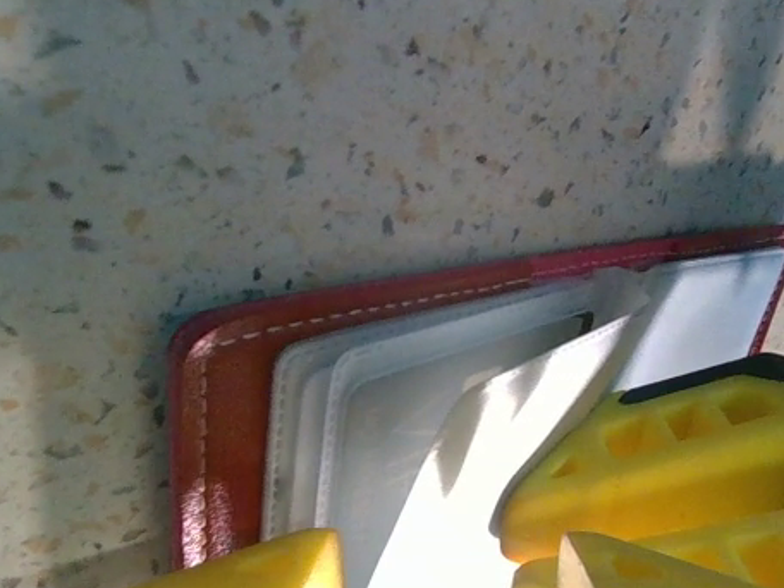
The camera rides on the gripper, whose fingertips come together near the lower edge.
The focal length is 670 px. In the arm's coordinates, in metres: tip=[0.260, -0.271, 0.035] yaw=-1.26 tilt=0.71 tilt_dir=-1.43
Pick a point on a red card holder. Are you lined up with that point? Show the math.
Red card holder: at (224, 351)
Going straight down, the gripper lands at: (374, 489)
Gap right in the picture: about -0.017 m
Gap up in the picture: about 0.033 m
Picture right, in the arm's axes = (cos(yaw), sin(yaw)) = (cos(-1.26), sin(-1.26)) = (0.306, -0.952)
Picture up, in the arm's axes = (-sin(yaw), cos(yaw)) = (0.952, 0.306)
Move = gap right * picture right + gap up * picture up = -0.017 * (0.306, -0.952) + 0.033 * (0.952, 0.306) = (0.026, 0.026) m
New position = tip + move = (0.260, -0.271) + (0.026, 0.026) = (0.286, -0.245) m
Length of the move = sqrt(0.026^2 + 0.026^2) = 0.037 m
Lined up (within 0.02 m)? 0.037 >= 0.02, so no
